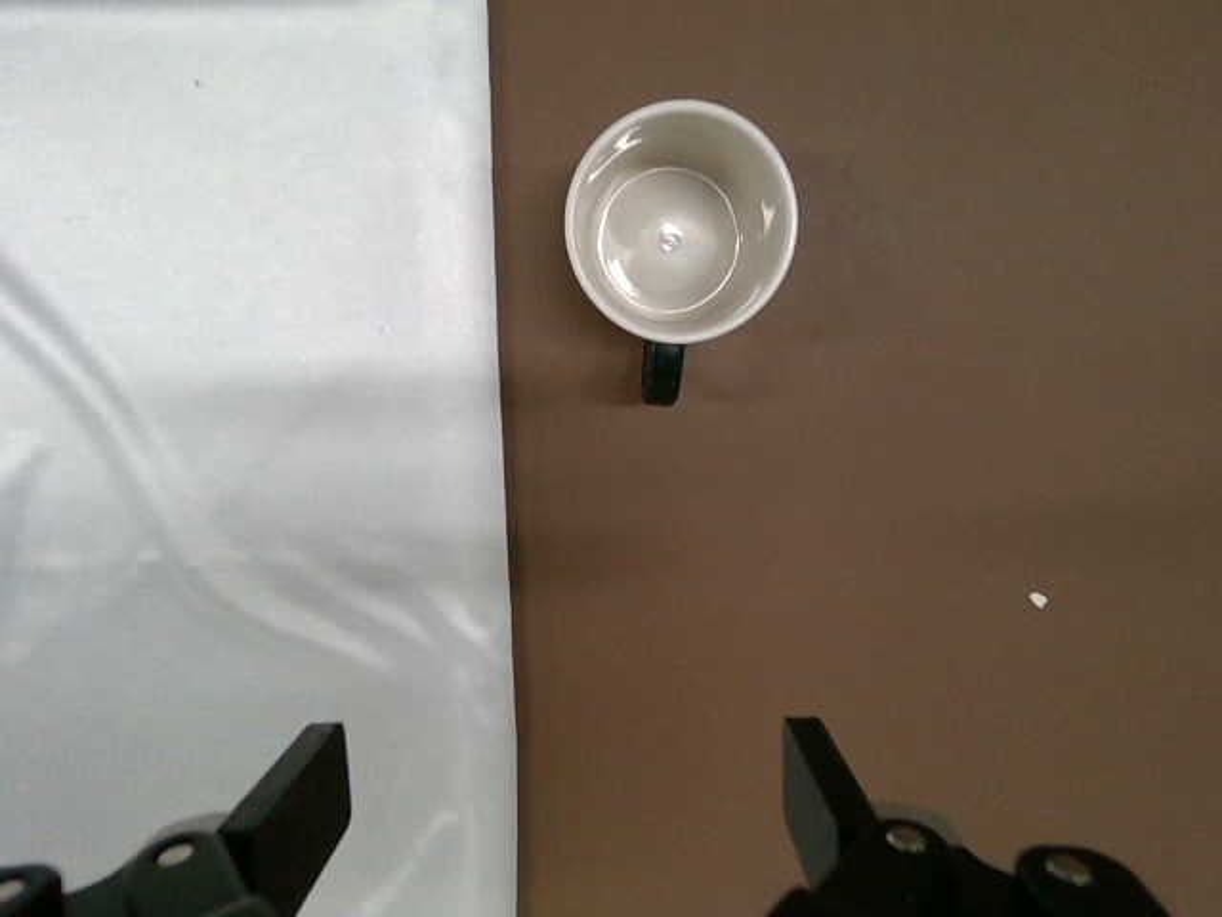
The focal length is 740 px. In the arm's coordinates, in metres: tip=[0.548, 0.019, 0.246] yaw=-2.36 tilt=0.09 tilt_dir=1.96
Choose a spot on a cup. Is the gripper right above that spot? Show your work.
Cup: pixel (680, 211)
Where the gripper would land: (607, 478)
Offset right in the picture ~ 0.039 m
Offset up in the picture ~ 0.142 m
Picture right, in the arm's axes = (cos(yaw), sin(yaw)) = (cos(-2.36), sin(-2.36)) = (-0.710, -0.704)
Picture up, in the arm's axes = (-sin(yaw), cos(yaw)) = (0.704, -0.710)
Move = offset right * picture right + offset up * picture up = 0.039 * (-0.710, -0.704) + 0.142 * (0.704, -0.710) = (0.072, -0.128) m
Goal = tip + move = (0.548, 0.019) + (0.072, -0.128) = (0.620, -0.109) m
Length of the move = sqrt(0.072**2 + (-0.128)**2) = 0.147 m
Lined up (within 0.02 m)? 0.147 >= 0.02, so no
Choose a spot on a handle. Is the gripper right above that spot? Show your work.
Handle: pixel (663, 358)
Where the gripper would land: (607, 478)
Offset right in the picture ~ 0.029 m
Offset up in the picture ~ 0.069 m
Picture right, in the arm's axes = (cos(yaw), sin(yaw)) = (cos(-2.36), sin(-2.36)) = (-0.710, -0.704)
Picture up, in the arm's axes = (-sin(yaw), cos(yaw)) = (0.704, -0.710)
Move = offset right * picture right + offset up * picture up = 0.029 * (-0.710, -0.704) + 0.069 * (0.704, -0.710) = (0.028, -0.069) m
Goal = tip + move = (0.548, 0.019) + (0.028, -0.069) = (0.576, -0.050) m
Length of the move = sqrt(0.028**2 + (-0.069)**2) = 0.074 m
Lined up (within 0.02 m)? 0.074 >= 0.02, so no
